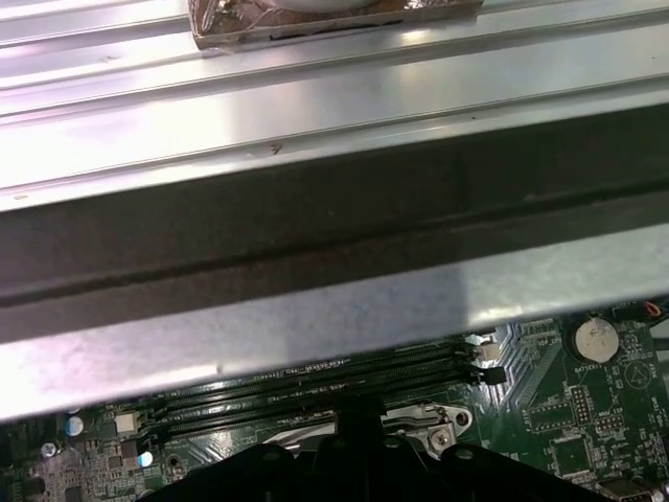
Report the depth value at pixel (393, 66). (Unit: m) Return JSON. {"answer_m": 0.232}
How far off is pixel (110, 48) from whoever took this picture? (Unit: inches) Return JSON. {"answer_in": 9.0}
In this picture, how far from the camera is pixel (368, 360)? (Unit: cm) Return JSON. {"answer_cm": 18.4}
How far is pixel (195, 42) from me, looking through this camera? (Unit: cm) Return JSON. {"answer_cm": 22.3}
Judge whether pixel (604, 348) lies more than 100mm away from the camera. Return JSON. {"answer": true}
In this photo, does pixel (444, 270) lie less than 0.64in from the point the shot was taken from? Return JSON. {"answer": false}
